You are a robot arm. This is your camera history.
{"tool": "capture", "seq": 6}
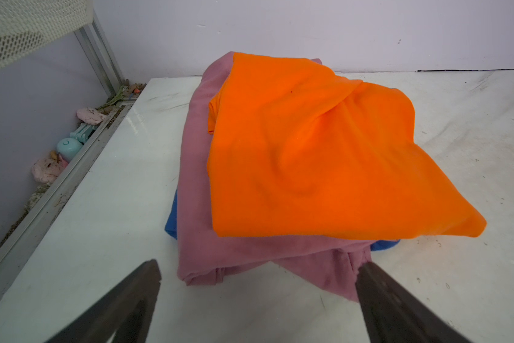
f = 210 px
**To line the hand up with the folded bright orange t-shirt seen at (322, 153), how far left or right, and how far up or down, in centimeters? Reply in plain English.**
Approximately 4.2 cm to the right and 2.5 cm up.

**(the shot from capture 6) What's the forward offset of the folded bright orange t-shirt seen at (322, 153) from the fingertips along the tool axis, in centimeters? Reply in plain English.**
Close to 6.7 cm.

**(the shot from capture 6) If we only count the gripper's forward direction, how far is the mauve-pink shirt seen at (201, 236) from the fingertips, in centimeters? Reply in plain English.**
4.3 cm forward.

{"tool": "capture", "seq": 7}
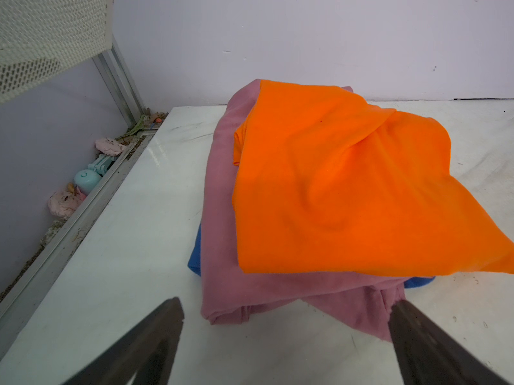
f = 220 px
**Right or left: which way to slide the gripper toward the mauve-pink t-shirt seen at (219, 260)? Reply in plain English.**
Left, no doubt.

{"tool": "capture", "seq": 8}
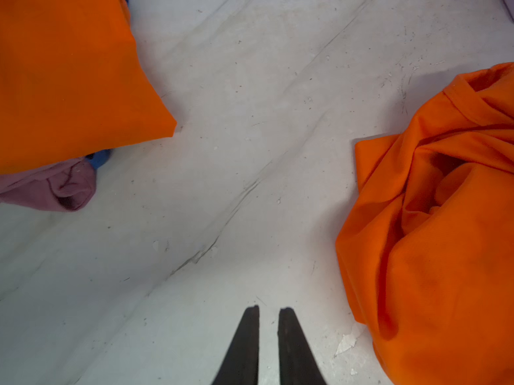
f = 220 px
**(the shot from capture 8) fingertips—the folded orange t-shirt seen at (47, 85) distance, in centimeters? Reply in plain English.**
Roughly 22.7 cm.

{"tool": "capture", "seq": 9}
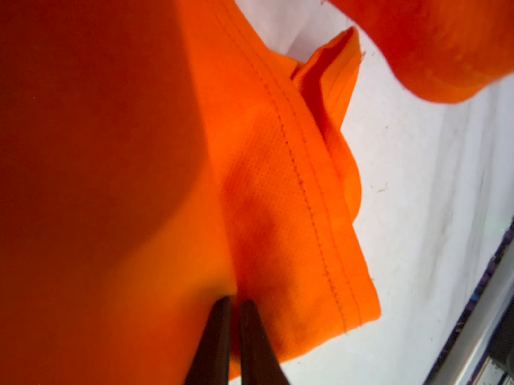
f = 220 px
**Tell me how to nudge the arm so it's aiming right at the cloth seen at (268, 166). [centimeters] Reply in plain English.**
Adjust 1.2 cm to the right and 5.6 cm up.

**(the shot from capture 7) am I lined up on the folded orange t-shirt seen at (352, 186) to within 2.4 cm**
No

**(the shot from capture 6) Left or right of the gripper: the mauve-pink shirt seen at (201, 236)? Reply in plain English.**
Left.

